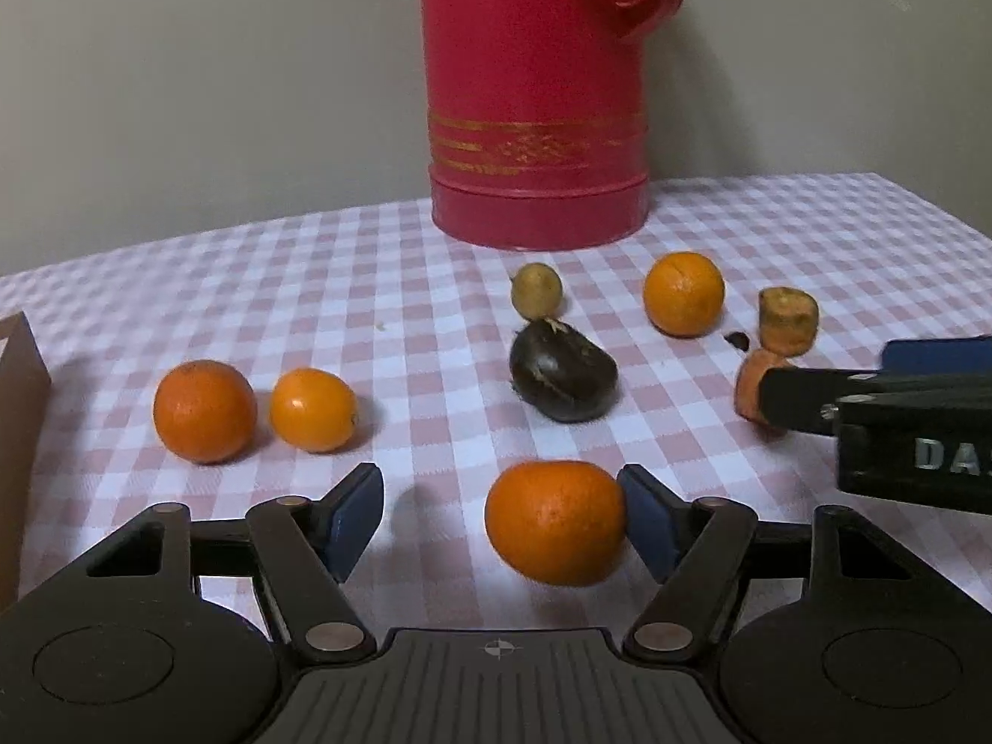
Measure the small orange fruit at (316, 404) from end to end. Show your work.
True size ~ 2.9 cm
Edges: (301, 448), (327, 372)
Apparent size = sqrt((327 - 301)**2 + (448 - 372)**2) = 80 px
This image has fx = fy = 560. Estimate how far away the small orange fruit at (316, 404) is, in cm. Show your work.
Distance from the camera = focal length * true size / apparent size = 560 * 2.9 / 80 = 20.3 cm
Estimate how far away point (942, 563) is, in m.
0.134
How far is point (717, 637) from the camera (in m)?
0.063
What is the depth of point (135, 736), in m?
0.036
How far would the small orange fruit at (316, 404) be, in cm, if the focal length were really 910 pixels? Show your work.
Distance from the camera = focal length * true size / apparent size = 910 * 2.9 / 80 = 33.0 cm
